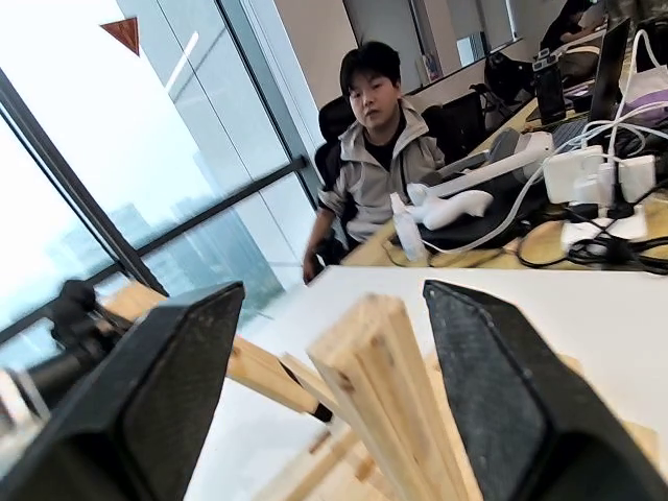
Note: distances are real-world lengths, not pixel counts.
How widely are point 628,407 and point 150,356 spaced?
0.35 m

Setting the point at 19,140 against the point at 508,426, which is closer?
the point at 508,426

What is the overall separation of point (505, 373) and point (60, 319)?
0.32m

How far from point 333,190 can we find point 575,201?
90.9 cm

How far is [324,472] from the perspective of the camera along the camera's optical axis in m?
0.32

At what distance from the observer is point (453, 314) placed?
0.08 m

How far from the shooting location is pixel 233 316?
0.301 feet

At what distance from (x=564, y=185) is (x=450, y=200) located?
0.19 m

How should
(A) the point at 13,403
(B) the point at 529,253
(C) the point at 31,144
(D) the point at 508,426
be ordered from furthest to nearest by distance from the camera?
(C) the point at 31,144
(B) the point at 529,253
(A) the point at 13,403
(D) the point at 508,426

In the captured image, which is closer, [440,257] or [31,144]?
[440,257]

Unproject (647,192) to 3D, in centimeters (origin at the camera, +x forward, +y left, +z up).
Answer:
(42.9, -43.0, 10.5)

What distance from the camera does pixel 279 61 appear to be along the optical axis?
1.56 m

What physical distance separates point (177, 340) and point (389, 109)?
1100 millimetres

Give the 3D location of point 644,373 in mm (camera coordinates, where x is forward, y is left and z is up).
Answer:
(274, -272, -91)

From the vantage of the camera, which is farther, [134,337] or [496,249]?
[496,249]

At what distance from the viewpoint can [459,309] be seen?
78 millimetres

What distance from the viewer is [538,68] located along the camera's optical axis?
1.00 m

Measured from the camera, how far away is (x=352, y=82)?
100.0cm

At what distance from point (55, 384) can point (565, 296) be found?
20.02 inches

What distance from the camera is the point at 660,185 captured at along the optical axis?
1.459ft

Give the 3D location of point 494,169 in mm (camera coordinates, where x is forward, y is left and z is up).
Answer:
(625, -316, 196)

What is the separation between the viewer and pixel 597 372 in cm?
29.5

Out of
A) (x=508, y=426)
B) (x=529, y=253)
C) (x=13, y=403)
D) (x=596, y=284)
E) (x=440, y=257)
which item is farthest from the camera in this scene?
(x=440, y=257)
